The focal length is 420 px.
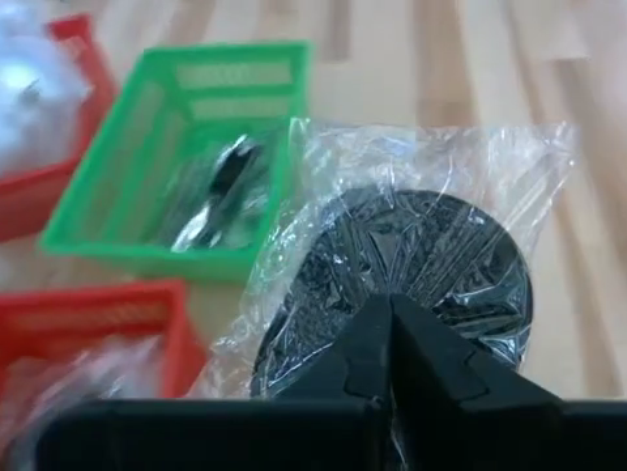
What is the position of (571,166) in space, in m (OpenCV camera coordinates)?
(0.160, -0.043, 0.247)

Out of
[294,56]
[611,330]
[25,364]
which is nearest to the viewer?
[611,330]

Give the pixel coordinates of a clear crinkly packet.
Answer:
(400,255)

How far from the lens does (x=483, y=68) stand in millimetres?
304

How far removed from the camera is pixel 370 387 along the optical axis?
60mm

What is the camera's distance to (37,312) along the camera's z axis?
0.660 ft

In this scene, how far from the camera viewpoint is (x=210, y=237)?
25.4 cm

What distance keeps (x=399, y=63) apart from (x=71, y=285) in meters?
0.273

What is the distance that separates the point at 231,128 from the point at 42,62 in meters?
0.113

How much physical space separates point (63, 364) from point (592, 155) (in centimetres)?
31.8

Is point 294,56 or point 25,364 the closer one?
point 25,364

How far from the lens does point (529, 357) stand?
0.196m

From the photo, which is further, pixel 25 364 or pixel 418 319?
pixel 25 364

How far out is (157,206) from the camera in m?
0.281

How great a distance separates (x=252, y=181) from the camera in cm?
26.6

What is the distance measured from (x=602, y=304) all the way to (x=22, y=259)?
343 millimetres

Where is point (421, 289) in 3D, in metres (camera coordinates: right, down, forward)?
(0.031, 0.016, 0.119)

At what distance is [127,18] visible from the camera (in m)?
0.422
